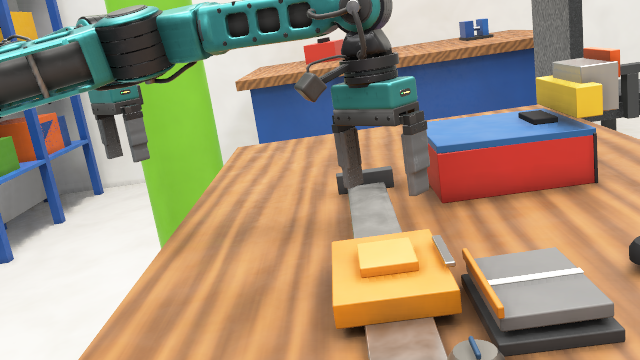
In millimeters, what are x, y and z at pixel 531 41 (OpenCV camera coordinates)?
(1233, -808, 3419)

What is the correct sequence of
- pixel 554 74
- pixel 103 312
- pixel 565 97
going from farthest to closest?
1. pixel 103 312
2. pixel 554 74
3. pixel 565 97

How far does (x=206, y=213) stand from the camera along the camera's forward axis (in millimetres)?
1056

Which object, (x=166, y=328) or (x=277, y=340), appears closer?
(x=277, y=340)

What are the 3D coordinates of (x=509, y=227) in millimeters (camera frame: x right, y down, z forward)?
(252, 63, 779)

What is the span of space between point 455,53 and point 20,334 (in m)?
2.67

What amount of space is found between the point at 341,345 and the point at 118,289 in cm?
252.3

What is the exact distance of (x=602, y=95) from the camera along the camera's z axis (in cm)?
88.9

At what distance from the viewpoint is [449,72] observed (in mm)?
3529

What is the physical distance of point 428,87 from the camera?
3553 millimetres

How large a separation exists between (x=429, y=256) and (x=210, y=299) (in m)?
0.26

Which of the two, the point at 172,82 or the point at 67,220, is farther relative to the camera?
the point at 67,220

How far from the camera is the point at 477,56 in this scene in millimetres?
3503

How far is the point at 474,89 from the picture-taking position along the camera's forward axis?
3.55 meters

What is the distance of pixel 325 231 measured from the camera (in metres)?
0.87

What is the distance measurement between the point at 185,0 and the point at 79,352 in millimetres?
1396

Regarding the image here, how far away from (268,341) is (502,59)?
3.26m

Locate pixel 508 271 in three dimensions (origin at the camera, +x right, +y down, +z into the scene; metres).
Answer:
(0.186, 0.090, 0.578)

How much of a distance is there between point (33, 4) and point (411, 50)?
310.6cm

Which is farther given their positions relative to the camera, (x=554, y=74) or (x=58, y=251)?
(x=58, y=251)

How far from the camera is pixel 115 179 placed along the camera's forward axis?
5.12 m

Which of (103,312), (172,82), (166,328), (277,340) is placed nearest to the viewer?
(277,340)

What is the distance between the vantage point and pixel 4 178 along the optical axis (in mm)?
3567
